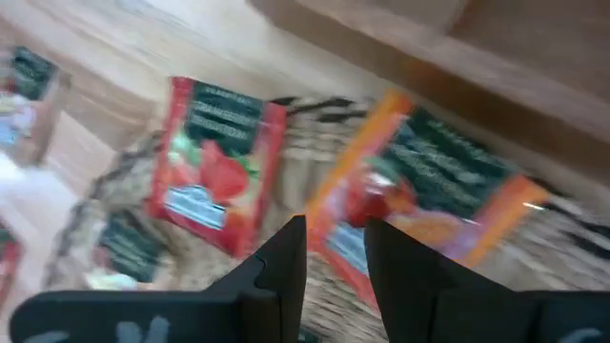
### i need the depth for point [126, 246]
The scene depth at point [126, 246] is 174 millimetres.

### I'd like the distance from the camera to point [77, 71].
From the viewpoint of this photo, point [77, 71] is 197 millimetres away.

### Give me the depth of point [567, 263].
As far as I can tell, point [567, 263] is 106 millimetres from the camera.

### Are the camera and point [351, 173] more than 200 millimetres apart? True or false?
False.

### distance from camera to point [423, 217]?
Point [423, 217] sits 117 millimetres from the camera.

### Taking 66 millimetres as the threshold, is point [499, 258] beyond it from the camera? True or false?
True.

